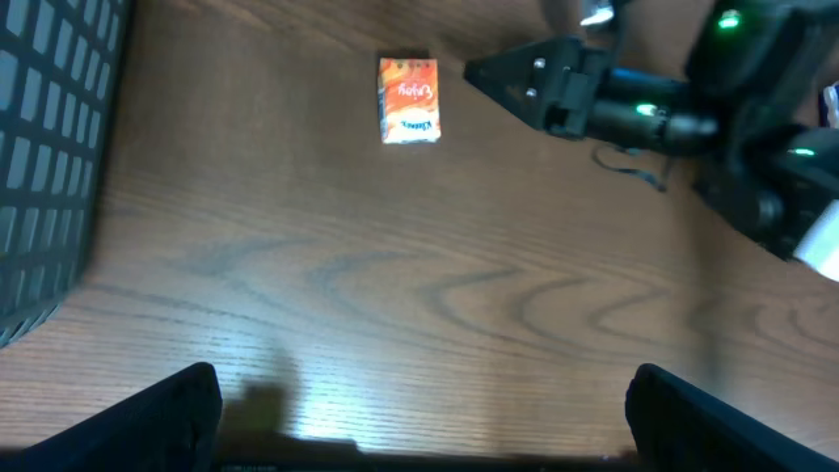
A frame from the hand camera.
Is the orange packet further left than the gripper is? True or false?
True.
From the fingertips, how far forward (along the gripper axis) is the orange packet?
33 centimetres in the pointing direction.
